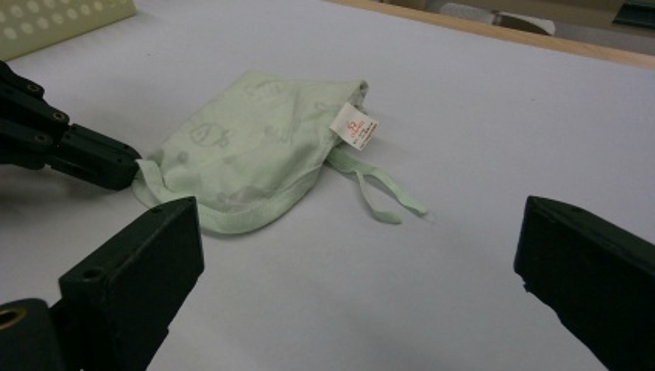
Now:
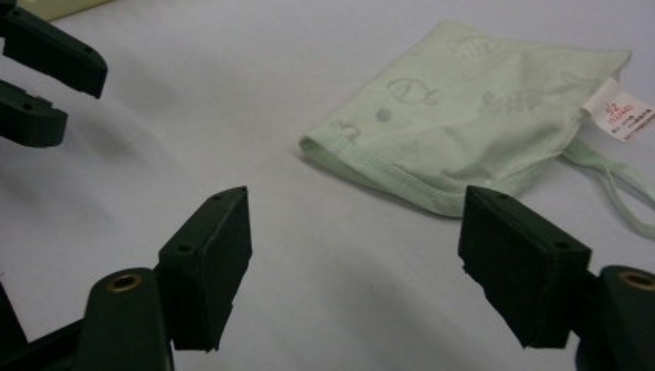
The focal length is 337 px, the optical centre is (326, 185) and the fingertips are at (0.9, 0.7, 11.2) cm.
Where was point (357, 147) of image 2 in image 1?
[161, 187]
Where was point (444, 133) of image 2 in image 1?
[231, 165]
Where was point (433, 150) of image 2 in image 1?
[218, 180]
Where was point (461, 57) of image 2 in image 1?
[256, 99]
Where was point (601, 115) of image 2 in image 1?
[345, 131]
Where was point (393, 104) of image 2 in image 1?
[191, 147]
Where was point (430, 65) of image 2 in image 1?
[228, 109]
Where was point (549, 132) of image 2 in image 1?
[309, 150]
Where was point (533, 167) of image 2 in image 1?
[300, 181]
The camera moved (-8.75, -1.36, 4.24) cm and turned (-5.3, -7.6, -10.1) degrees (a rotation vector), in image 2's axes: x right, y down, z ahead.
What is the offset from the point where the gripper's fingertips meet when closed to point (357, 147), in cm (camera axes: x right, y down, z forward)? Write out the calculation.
Same point in image 1: (161, 187)
Lens distortion: small
Without the rotation = (161, 187) rotated by (5.3, 7.6, 10.1) degrees = (217, 133)
Parallax in x = 217 - 357 = -140 px
Pixels from centre = 217 - 326 = -109 px
Depth = (focal length * move right - pixels from centre * move ahead) / parallax = (337 * (-8.75) - (-109) * 4.24) / (-140) = (-2948.75 - (-462.16)) / (-140) = -2486.59 / (-140) = 17.8 cm
Right of the camera = (x - centre x) * depth / focal length = (357 - 326) * 17.8 / 337 = 1.6 cm
Down from the camera = (y - centre y) * depth / focal length = (147 - 185) * 17.8 / 337 = -2.0 cm
Offset = (right, down, depth) - fingertips = (1.6, -2.0, 17.8) - (0.9, 0.7, 11.2) = (0.7, -2.7, 6.6) cm
Between the fingers? no
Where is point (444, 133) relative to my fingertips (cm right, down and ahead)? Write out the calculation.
Same point in image 1: (231, 165)
Lens distortion: small
Without the rotation = (231, 165) rotated by (5.3, 7.6, 10.1) degrees = (284, 122)
Parallax in x = 284 - 444 = -160 px
Pixels from centre = 284 - 326 = -42 px
Depth = (focal length * move right - pixels from centre * move ahead) / parallax = (337 * (-8.75) - (-42) * 4.24) / (-160) = (-2948.75 - (-178.08)) / (-160) = -2770.67 / (-160) = 17.3 cm
Right of the camera = (x - centre x) * depth / focal length = (444 - 326) * 17.3 / 337 = 6.1 cm
Down from the camera = (y - centre y) * depth / focal length = (133 - 185) * 17.3 / 337 = -2.7 cm
Offset = (right, down, depth) - fingertips = (6.1, -2.7, 17.3) - (0.9, 0.7, 11.2) = (5.2, -3.4, 6.1) cm
Between the fingers? no
